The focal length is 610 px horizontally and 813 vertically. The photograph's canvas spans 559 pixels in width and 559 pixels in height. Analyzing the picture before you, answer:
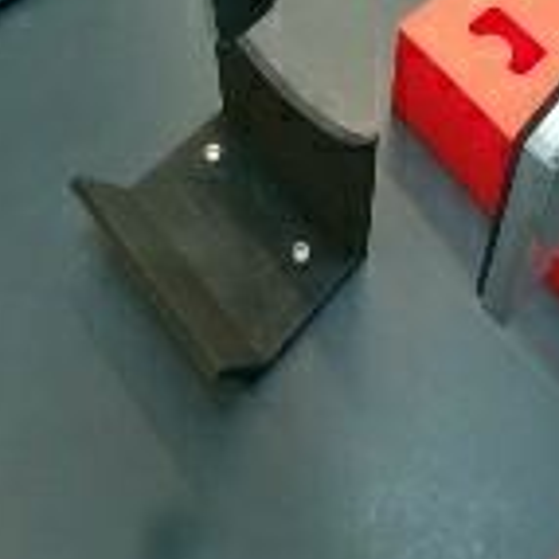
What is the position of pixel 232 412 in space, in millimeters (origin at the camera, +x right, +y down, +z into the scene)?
(-23, 49, 308)

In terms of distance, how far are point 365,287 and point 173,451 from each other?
0.118 m

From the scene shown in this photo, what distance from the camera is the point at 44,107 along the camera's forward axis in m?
0.400

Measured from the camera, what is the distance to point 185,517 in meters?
0.288

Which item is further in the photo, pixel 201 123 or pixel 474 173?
pixel 201 123

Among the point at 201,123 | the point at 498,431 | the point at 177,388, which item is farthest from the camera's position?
the point at 201,123

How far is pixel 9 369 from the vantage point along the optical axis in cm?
32.5

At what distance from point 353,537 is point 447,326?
98mm

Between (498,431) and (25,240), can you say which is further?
(25,240)

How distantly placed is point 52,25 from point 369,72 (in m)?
0.221

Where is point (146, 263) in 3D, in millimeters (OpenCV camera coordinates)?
(-64, -6, 306)

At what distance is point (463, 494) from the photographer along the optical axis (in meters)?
0.284

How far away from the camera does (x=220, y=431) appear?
0.999 feet

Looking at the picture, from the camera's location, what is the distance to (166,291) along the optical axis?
11.78 inches

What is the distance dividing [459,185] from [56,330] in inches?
9.24

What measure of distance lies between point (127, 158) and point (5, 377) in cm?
11.8

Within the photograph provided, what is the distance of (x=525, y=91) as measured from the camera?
1.045 ft

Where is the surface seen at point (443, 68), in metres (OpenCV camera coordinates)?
(0.091, -0.088, 0.329)

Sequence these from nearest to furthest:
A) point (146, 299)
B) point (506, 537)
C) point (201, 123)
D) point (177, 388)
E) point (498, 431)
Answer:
point (506, 537) < point (498, 431) < point (177, 388) < point (146, 299) < point (201, 123)

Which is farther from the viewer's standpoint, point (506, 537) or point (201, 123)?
point (201, 123)

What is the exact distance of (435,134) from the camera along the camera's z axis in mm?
358

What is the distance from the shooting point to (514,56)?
35.0 centimetres

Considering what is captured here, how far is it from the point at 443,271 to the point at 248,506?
0.463 feet
